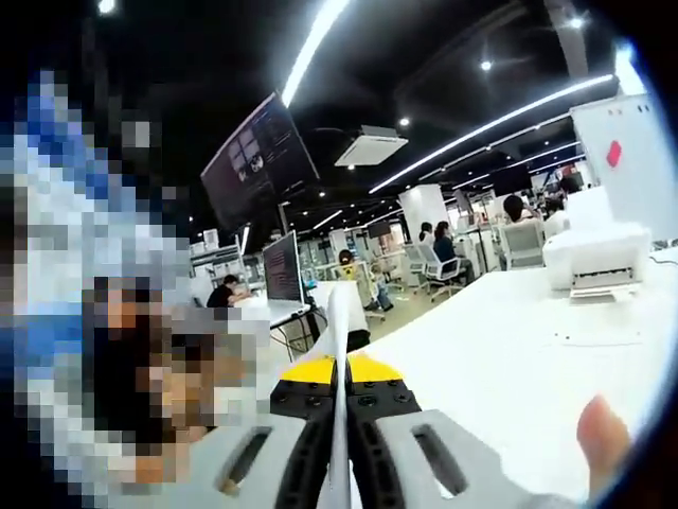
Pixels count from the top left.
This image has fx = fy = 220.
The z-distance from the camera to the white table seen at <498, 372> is 0.28 m.
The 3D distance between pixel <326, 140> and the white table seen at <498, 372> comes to 3.42 m.
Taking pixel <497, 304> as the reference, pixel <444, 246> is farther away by 2.33 m.
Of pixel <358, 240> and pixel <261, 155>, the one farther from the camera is pixel <358, 240>.
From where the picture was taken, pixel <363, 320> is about 2.16 m away.
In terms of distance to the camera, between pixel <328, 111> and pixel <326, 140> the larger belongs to pixel <326, 140>.
